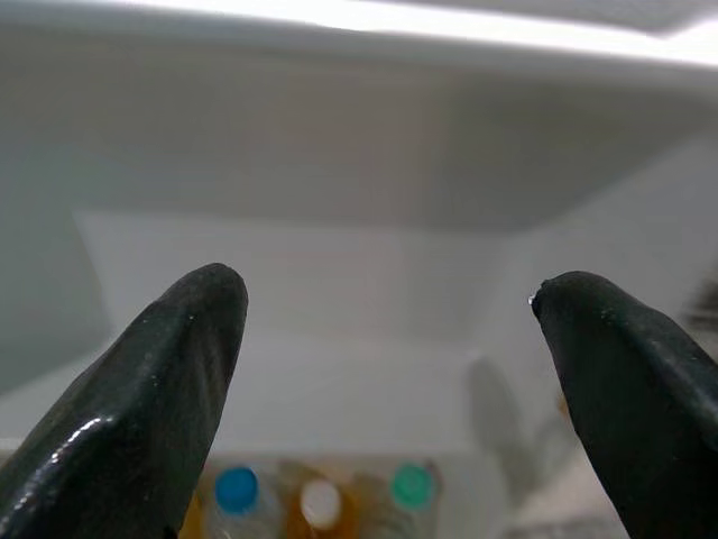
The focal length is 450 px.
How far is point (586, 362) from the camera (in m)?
0.081
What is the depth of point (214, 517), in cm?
33.2
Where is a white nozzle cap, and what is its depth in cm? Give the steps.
Pixel: (320, 494)
Endpoints: (301, 504), (341, 504)
Size in pixels = 341 - 301 = 40 px
Physical size ~ 3.2 cm
Distance = focal length * physical size / size in pixels = 450 * 3.2 / 40 = 36.0 cm
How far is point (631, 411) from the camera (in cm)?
6.9
